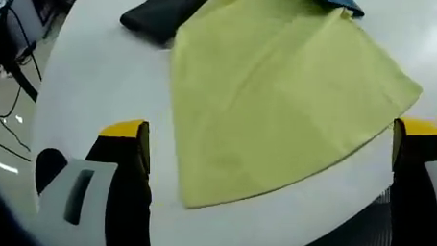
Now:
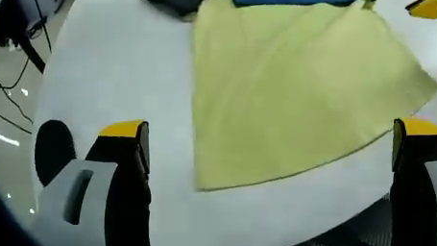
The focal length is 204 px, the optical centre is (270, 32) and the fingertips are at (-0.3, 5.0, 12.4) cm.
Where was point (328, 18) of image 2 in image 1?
[306, 32]
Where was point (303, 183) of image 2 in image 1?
[286, 196]
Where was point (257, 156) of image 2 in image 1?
[240, 173]
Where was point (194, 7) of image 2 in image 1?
[172, 32]
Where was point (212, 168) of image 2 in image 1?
[196, 186]
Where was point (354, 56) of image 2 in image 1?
[332, 68]
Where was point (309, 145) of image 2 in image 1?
[290, 160]
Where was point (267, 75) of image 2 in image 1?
[247, 93]
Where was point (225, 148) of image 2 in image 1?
[208, 166]
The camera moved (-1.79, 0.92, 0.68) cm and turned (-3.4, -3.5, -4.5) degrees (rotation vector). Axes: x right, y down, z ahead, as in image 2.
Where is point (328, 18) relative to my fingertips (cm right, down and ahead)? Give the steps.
Match in image 1: (306, 32)
Lens distortion: too large to triangulate
Depth by eye ≈ 33.4 cm
Right of the camera ≈ 9.8 cm
Down from the camera ≈ -2.3 cm
Offset = (right, down, depth) − fingertips = (9.8, -2.3, 33.4) − (-0.3, 5.0, 12.4) = (10.1, -7.3, 21.0) cm
Between the fingers? no
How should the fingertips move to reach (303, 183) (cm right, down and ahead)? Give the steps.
Match in image 1: (286, 196)
Lens distortion: too large to triangulate
Depth by eye ≈ 15.1 cm
Right of the camera ≈ 3.0 cm
Down from the camera ≈ 14.1 cm
Offset = (right, down, depth) − fingertips = (3.0, 14.1, 15.1) − (-0.3, 5.0, 12.4) = (3.3, 9.1, 2.7) cm
Between the fingers? no
